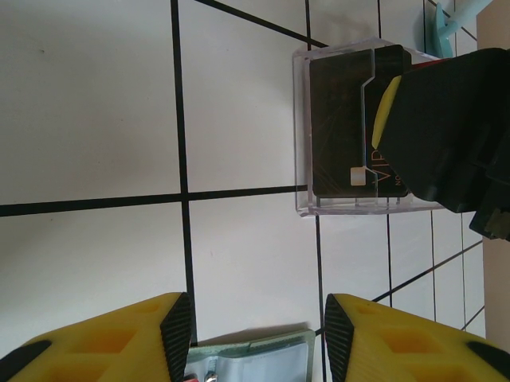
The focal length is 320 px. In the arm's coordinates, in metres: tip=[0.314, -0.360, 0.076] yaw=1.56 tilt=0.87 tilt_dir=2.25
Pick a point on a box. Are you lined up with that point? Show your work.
Box: at (301, 119)
Spot straight below the gripper: (158, 272)
Error right in the image ≈ 0.095 m
Error up in the image ≈ 0.087 m
Image right, in the arm's axes = (cos(yaw), sin(yaw)) = (cos(1.56), sin(1.56)) = (0.011, 1.000)
Image up, in the arm's axes = (-sin(yaw), cos(yaw)) = (-1.000, 0.011)
Move = error right × image right + error up × image up = 0.095 × (0.011, 1.000) + 0.087 × (-1.000, 0.011) = (-0.086, 0.096) m
New position = tip + move = (0.314, -0.360) + (-0.086, 0.096) = (0.228, -0.264) m
Length of the move = √((-0.086)² + 0.096²) = 0.129 m
Lined up (within 0.02 m)? 0.129 ≥ 0.02, so no
